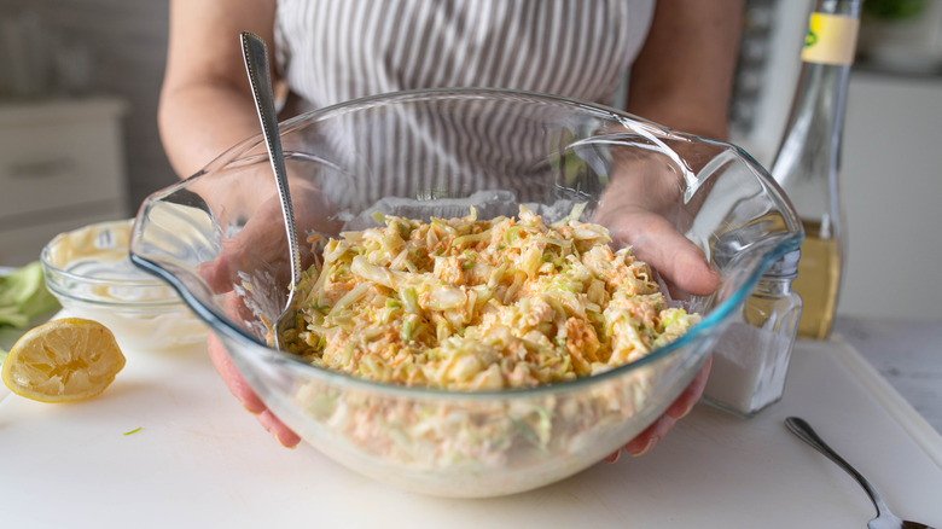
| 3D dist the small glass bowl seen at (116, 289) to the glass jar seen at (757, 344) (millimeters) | 357 |
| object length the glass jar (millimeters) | 93 |
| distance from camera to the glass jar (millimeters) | 520 |
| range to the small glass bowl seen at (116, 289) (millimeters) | 550 |
